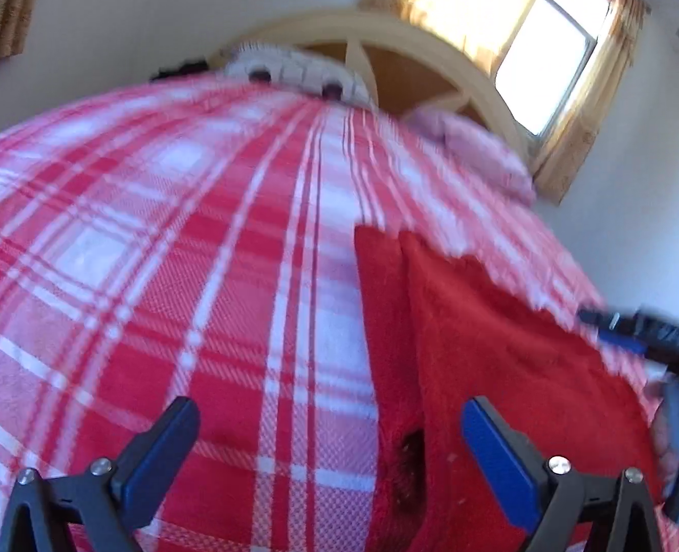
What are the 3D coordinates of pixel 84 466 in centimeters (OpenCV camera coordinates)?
(-9.4, 6.7, 6.9)

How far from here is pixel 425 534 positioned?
0.08 meters

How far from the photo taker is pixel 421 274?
19.7 cm

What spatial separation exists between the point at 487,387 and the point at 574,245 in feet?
7.57

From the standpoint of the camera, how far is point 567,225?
1.71 m

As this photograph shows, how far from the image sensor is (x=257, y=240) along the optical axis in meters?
0.22

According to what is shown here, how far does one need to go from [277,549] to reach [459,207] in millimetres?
582

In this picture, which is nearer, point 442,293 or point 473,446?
point 473,446

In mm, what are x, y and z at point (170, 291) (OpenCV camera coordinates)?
(-93, 7, 155)

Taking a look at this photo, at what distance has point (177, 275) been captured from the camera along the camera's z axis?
0.17 m

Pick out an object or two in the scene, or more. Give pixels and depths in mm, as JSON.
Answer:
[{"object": "headboard", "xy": [419, 63], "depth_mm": 1272}, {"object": "bed", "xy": [157, 279], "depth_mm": 157}]

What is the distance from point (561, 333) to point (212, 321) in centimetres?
35.8

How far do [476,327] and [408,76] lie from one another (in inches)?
61.62

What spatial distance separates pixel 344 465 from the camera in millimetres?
118

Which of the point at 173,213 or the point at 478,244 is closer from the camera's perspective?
the point at 173,213

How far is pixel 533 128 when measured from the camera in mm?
1504

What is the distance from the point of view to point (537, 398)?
17.2cm

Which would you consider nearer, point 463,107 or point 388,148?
point 388,148
